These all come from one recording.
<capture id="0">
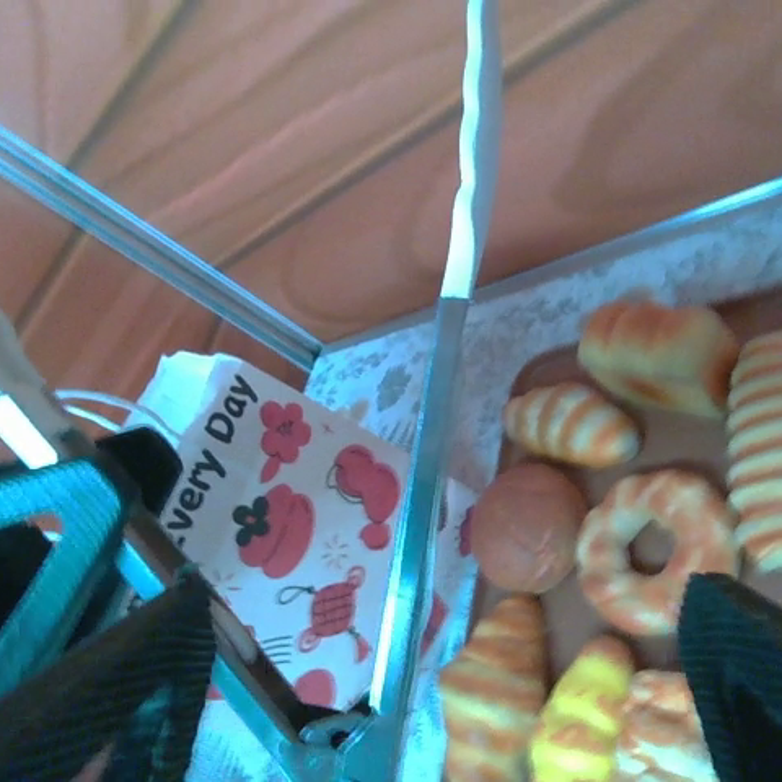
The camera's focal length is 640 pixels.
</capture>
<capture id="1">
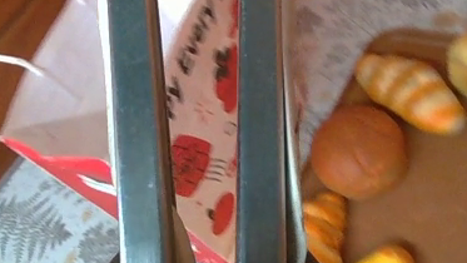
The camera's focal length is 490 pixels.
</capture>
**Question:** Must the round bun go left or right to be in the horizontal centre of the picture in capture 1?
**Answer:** Left

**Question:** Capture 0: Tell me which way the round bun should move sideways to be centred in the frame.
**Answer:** Left

